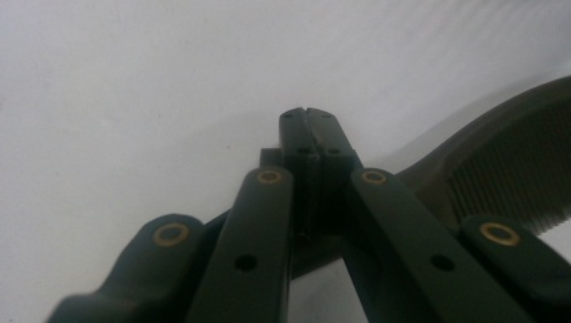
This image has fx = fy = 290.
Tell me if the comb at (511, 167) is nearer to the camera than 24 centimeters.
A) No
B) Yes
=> B
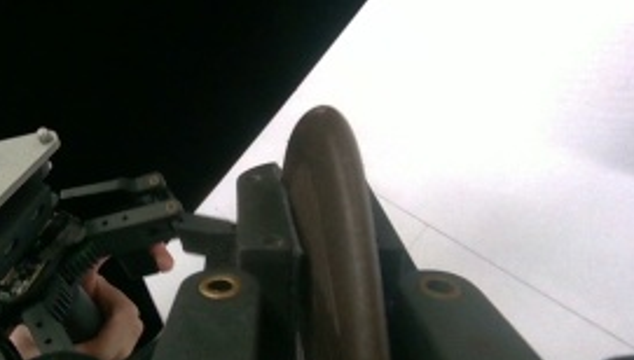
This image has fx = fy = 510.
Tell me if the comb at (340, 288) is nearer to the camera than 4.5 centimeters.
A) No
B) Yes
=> A
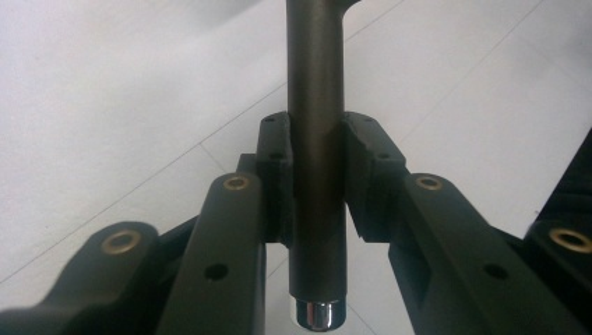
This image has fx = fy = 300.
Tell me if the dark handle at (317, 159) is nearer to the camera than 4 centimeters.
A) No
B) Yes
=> A
